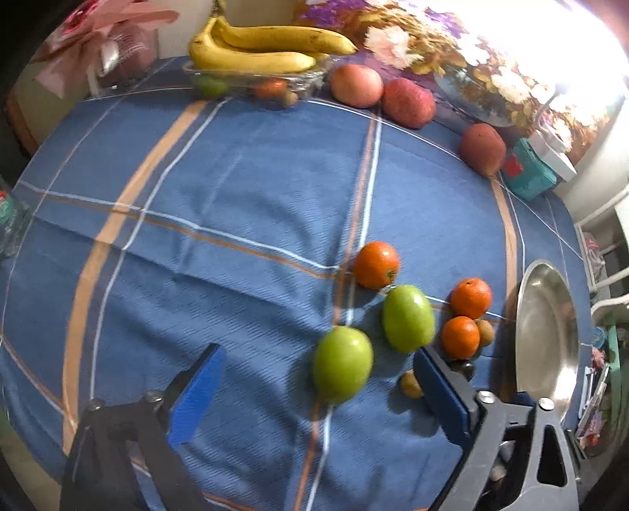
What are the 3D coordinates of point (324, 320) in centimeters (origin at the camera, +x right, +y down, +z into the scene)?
(0.5, 3.3, 17.4)

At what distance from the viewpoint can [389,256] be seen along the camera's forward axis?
16.8 cm

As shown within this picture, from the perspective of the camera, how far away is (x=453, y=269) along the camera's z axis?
211 mm

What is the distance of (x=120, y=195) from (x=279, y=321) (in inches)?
8.08

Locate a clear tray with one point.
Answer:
(252,81)

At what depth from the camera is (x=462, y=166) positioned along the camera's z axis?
0.27 metres

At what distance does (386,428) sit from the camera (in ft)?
0.51

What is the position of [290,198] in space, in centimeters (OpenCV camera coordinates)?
(-2.3, -6.7, 20.1)

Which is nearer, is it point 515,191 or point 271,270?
point 271,270

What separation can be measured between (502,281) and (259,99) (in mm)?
367

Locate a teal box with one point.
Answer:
[529, 173]

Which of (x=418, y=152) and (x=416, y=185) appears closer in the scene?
(x=416, y=185)

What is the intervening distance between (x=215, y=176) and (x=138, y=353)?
6.54 inches

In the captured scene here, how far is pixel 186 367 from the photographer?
0.14 metres

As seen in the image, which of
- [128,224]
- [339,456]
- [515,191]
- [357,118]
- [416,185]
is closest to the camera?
[339,456]

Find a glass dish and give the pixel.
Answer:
(484, 98)

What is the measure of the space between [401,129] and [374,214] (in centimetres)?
16.4

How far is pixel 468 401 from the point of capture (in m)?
0.07

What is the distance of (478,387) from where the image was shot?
17.9cm

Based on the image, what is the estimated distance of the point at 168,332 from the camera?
0.489 ft
